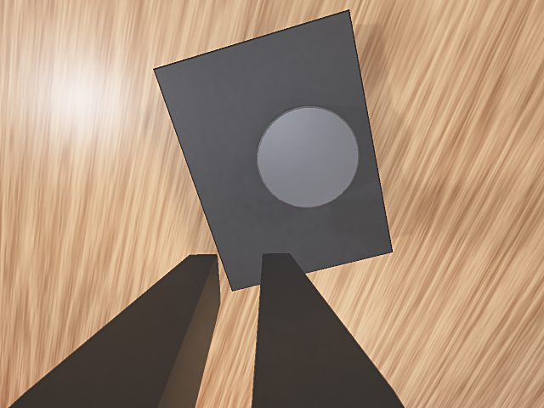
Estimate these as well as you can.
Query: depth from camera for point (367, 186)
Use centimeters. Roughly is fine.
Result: 16 centimeters
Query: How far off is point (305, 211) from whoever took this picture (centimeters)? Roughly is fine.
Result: 16 centimeters
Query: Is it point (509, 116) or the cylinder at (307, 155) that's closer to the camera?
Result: the cylinder at (307, 155)
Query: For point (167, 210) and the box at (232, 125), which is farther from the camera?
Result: point (167, 210)
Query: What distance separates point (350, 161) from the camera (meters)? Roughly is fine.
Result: 0.13 meters
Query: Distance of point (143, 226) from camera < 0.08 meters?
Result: no
